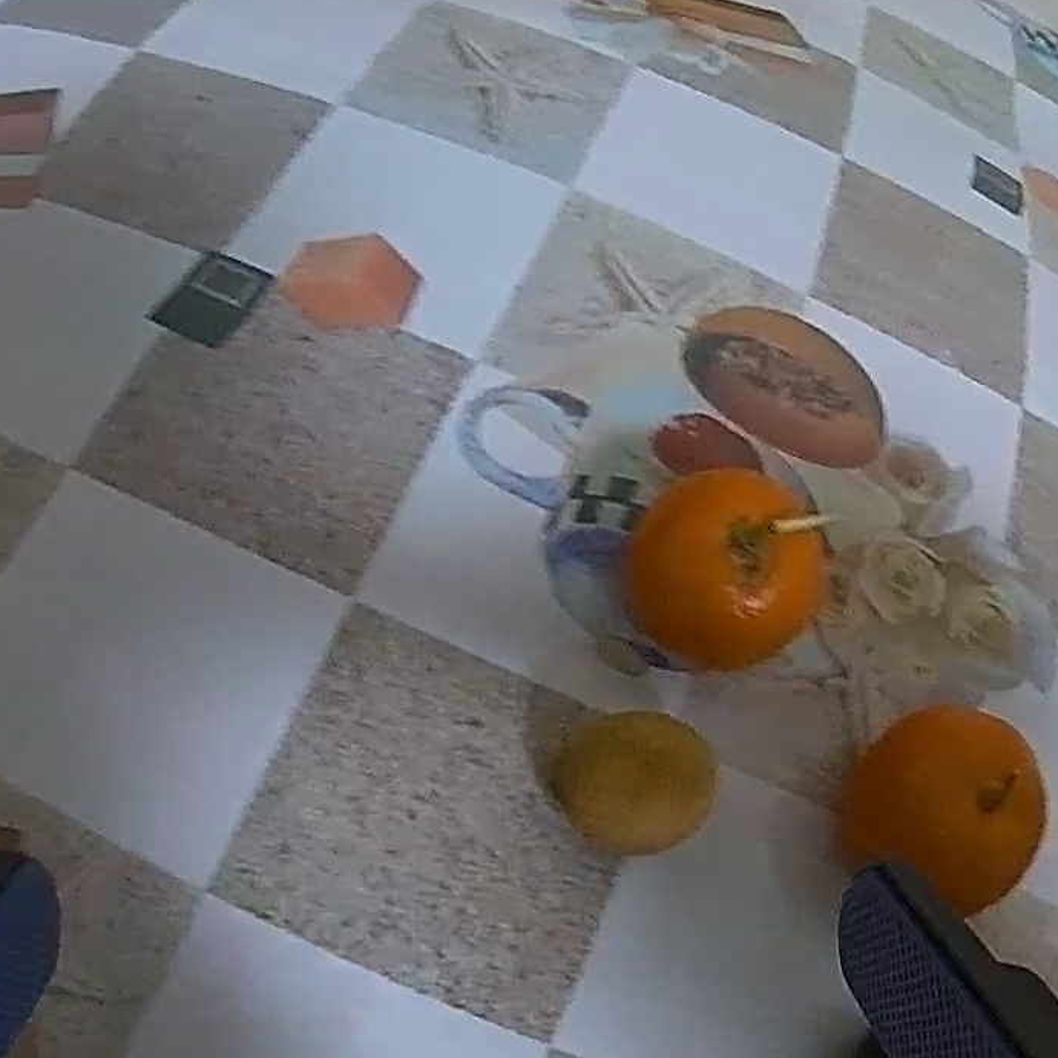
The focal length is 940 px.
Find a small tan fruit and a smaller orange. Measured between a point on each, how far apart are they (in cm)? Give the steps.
Small tan fruit: pixel (634, 778), depth ≈ 15.1 cm
Smaller orange: pixel (718, 584), depth ≈ 15.8 cm
Gap across the image ≈ 3.6 cm
Depth gap = 15.8 - 15.1 = 0.7 cm
Total distance = √(gap across the image² + depth gap²) = √(3.6² + 0.7²) = 3.7 cm
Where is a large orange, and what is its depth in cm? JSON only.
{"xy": [948, 791], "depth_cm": 14.3}
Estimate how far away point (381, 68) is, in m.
0.238
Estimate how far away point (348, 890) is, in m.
0.159
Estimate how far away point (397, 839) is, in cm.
16.4
